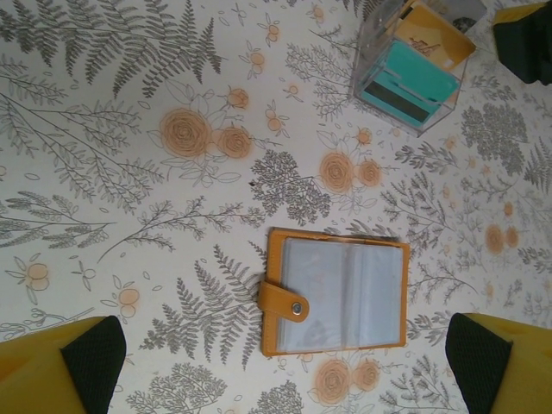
Let's figure out how wide the card holder is.
1. 61 millimetres
2. 102 millimetres
2.
Depth estimate for the teal card near (x=404, y=85), please.
1. 1139 millimetres
2. 617 millimetres
3. 334 millimetres
4. 181 millimetres
3.
What's the spatial distance between the credit cards near (x=417, y=69) and the orange card near (x=436, y=40)?
1. 24 millimetres
2. 41 millimetres
3. 14 millimetres
2.
Of the flowered table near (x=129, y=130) and the card holder, which has the smaller depth?
1. the flowered table
2. the card holder
1.
